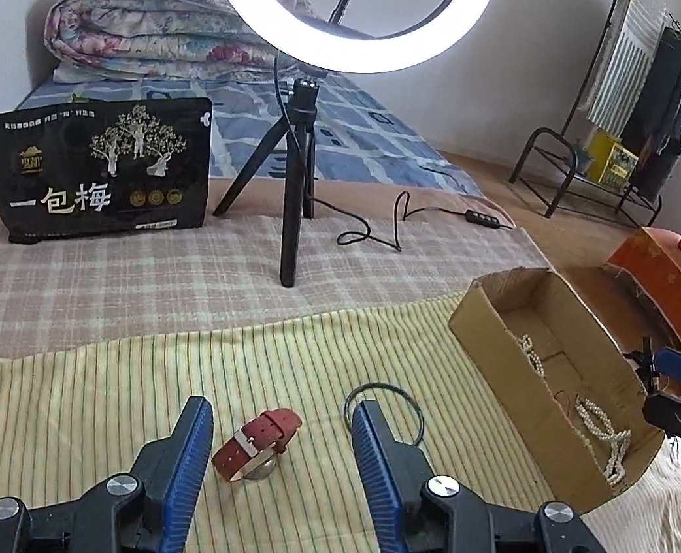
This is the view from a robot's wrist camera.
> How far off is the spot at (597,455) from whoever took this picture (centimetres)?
33.6
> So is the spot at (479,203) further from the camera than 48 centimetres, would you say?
Yes.
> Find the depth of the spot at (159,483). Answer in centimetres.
7.2
